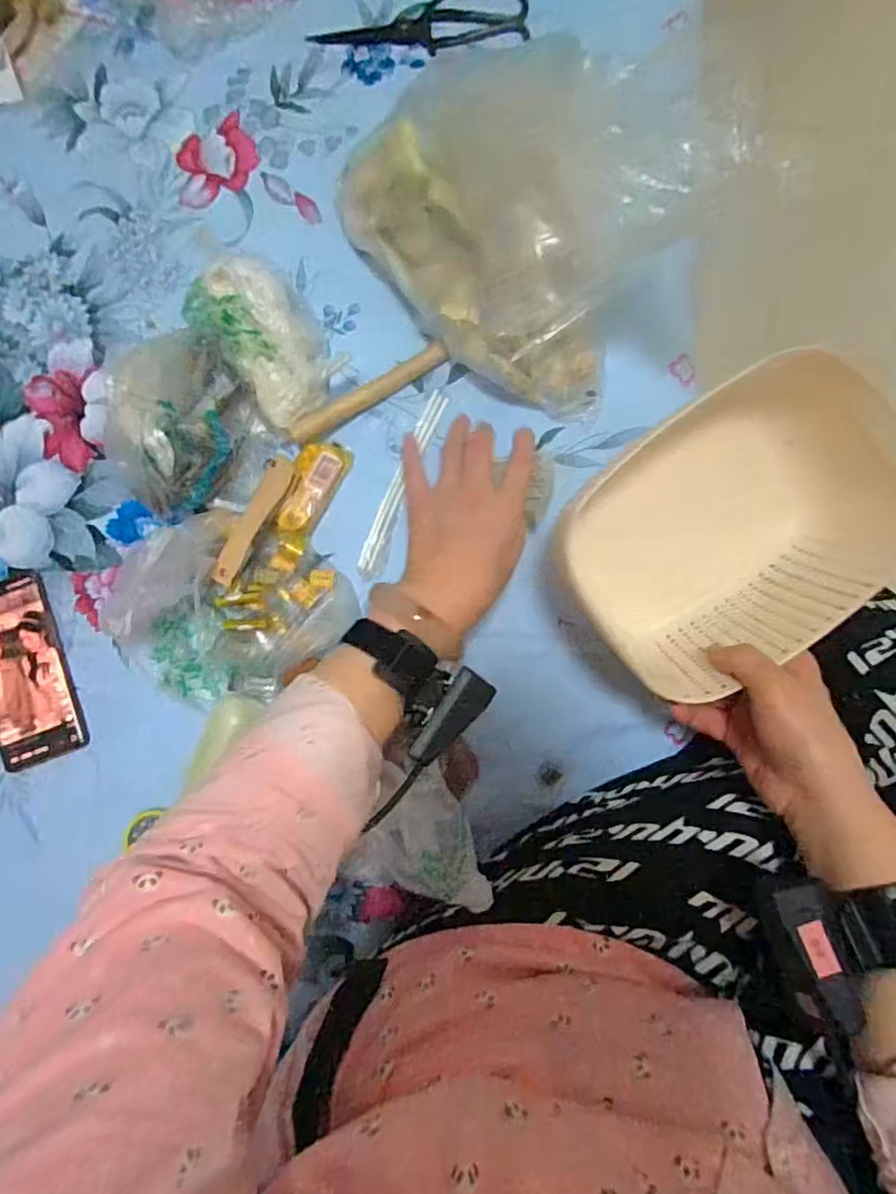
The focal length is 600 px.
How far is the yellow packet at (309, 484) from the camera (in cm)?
51.8
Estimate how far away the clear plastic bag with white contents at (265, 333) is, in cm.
51.5
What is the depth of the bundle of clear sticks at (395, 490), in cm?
52.5
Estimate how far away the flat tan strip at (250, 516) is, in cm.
51.8
